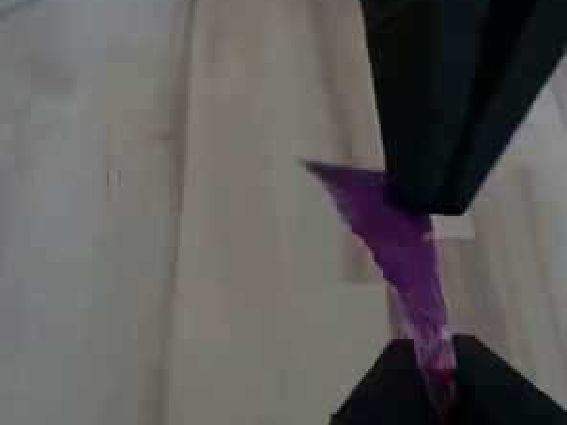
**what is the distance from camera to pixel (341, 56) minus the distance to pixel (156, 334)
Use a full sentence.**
The distance from the camera to pixel (341, 56) minus the distance to pixel (156, 334) comes out to 0.110 m.

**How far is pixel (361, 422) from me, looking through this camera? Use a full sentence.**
The scene depth at pixel (361, 422) is 0.072 m.

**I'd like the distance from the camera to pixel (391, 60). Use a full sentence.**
Pixel (391, 60) appears at a camera distance of 0.112 m.

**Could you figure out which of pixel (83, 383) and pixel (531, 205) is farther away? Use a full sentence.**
Of the two, pixel (83, 383) and pixel (531, 205), the farther is pixel (531, 205).

